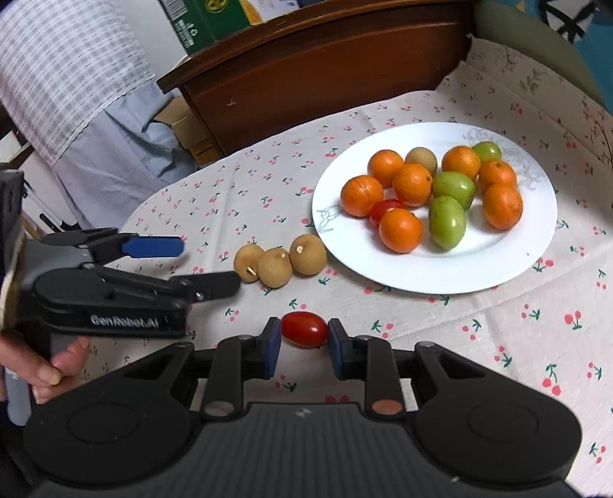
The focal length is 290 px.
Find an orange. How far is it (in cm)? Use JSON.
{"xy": [401, 230], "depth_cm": 17.1}
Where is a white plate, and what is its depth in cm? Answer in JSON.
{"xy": [488, 256], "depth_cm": 15.4}
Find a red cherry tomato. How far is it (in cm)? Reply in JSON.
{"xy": [305, 329], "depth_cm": 14.8}
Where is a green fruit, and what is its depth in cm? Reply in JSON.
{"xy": [445, 217], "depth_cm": 16.2}
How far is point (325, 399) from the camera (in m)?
0.15
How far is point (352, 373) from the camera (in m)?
0.10
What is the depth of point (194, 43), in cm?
30.6
